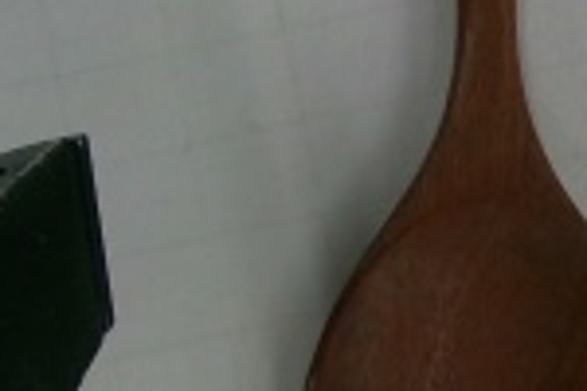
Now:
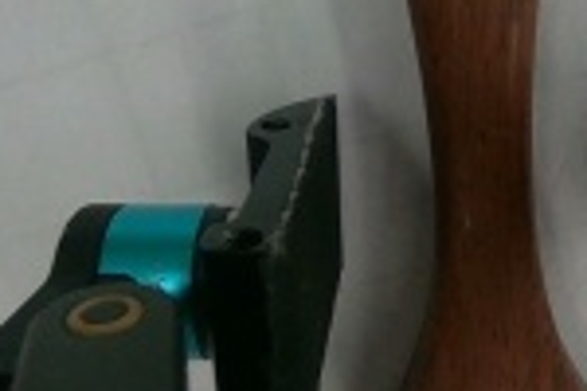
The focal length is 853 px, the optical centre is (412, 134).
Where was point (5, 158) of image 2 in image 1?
out of view
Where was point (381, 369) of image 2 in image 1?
[411, 160]
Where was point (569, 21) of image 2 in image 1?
out of view
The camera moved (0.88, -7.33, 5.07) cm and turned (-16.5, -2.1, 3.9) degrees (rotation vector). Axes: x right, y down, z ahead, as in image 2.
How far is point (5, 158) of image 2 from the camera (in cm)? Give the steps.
Same point in image 1: out of view, so can't triangulate
Depth by eye ≈ 10.8 cm
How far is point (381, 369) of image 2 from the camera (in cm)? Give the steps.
Same point in image 1: (411, 160)
Lens distortion: small
Without the rotation = (411, 160) rotated by (16.5, 2.1, -3.9) degrees = (436, -92)
Shift in y = -92 - 369 = -461 px
Pixels from centre = -92 - 134 = -226 px
Depth = (focal length * move down - pixels from centre * move ahead) / shift = (853 * (-7.33) - (-226) * 5.07) / (-461) = (-6252.49 - (-1145.82)) / (-461) = -5106.67 / (-461) = 11.1 cm
